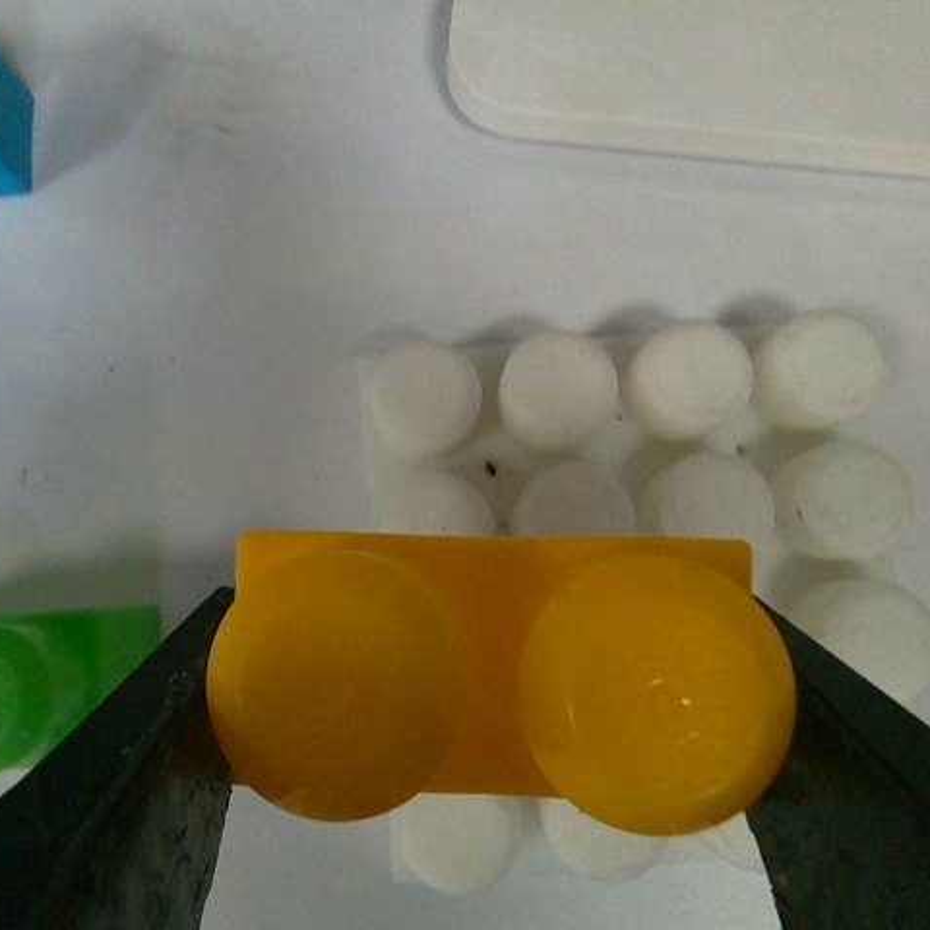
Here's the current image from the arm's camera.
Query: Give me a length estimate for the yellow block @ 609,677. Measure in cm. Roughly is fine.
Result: 6 cm.
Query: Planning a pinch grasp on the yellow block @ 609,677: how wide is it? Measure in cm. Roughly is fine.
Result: About 3 cm across.
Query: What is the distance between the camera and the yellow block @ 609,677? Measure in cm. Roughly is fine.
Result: It's 8 cm away.
